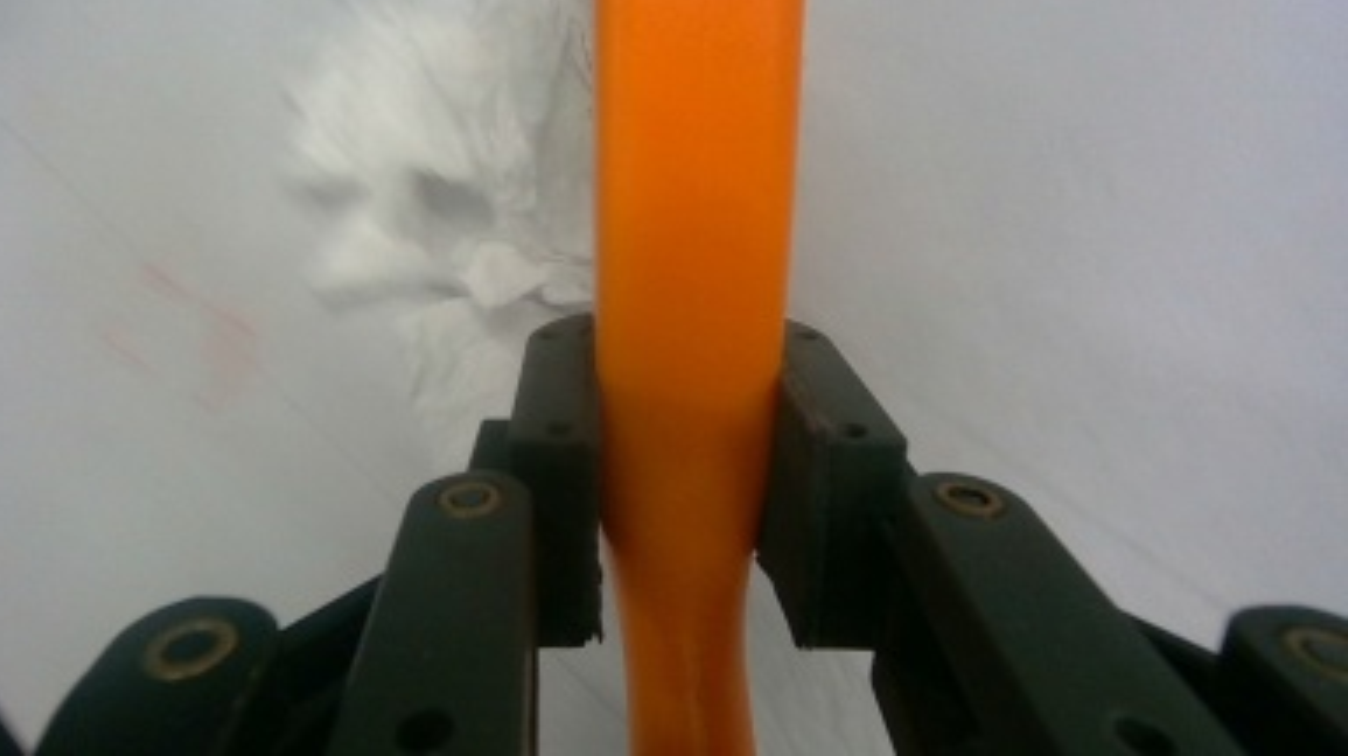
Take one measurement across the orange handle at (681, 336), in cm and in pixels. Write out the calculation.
True size ≈ 2.0 cm
Endpoints: (600, 336), (779, 336)
Size in pixels = 779 − 600 = 179 px
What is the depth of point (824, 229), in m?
0.170
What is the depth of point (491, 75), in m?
0.198
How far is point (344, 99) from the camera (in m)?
0.206
